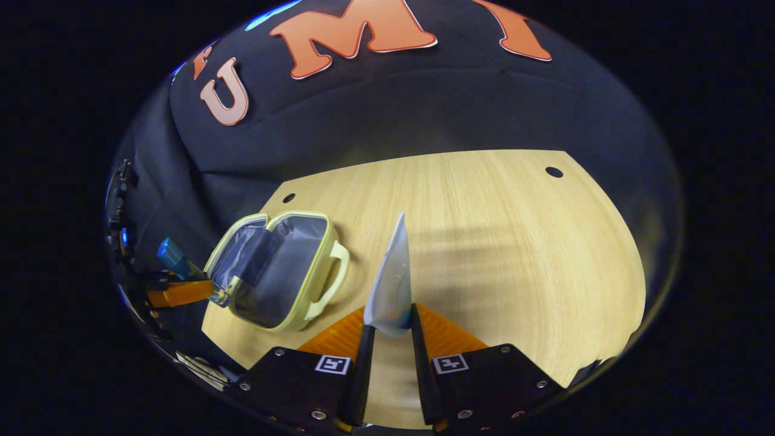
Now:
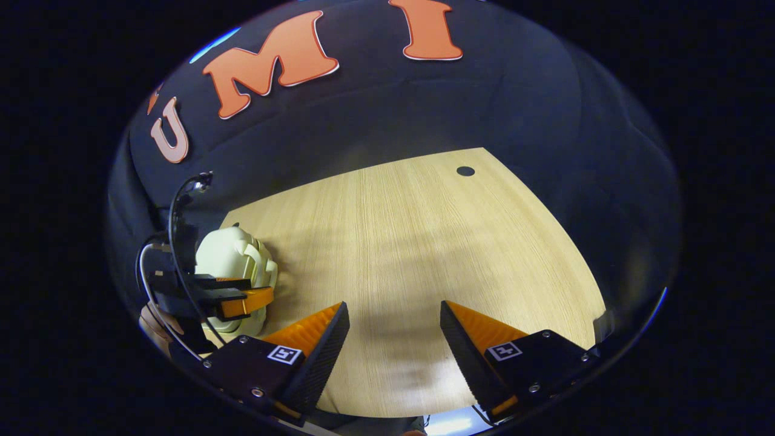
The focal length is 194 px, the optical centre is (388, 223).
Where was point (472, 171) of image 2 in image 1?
[560, 173]
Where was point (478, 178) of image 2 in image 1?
[567, 181]
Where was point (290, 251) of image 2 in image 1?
[359, 231]
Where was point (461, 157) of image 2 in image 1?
[547, 158]
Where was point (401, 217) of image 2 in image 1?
[495, 208]
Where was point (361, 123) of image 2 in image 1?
[455, 103]
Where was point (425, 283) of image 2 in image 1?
[523, 284]
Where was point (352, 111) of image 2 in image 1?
[447, 89]
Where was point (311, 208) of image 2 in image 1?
[388, 187]
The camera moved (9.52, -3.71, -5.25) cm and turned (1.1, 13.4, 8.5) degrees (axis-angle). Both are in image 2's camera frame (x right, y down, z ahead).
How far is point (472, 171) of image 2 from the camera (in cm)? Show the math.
Match in image 1: (560, 173)
Lens distortion: too large to triangulate
Estimated depth ≈ 51.3 cm
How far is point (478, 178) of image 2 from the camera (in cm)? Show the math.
Match in image 1: (567, 181)
Lens distortion: too large to triangulate
Estimated depth ≈ 48.9 cm
